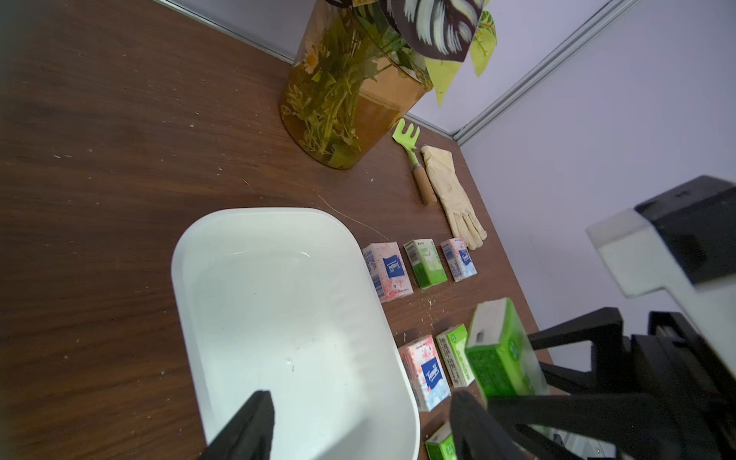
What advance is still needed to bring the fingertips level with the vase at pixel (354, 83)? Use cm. roughly 29cm
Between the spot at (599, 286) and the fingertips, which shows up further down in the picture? the fingertips
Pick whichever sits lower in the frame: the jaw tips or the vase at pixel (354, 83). the jaw tips
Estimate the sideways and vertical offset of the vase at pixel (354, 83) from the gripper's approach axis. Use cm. 2cm left, then 11cm up
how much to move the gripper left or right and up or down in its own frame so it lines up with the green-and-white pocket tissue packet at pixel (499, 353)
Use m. 0.08m right, then 0.03m down
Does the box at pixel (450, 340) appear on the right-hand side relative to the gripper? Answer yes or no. yes
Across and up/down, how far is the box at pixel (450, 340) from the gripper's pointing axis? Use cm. 12cm right, then 20cm down
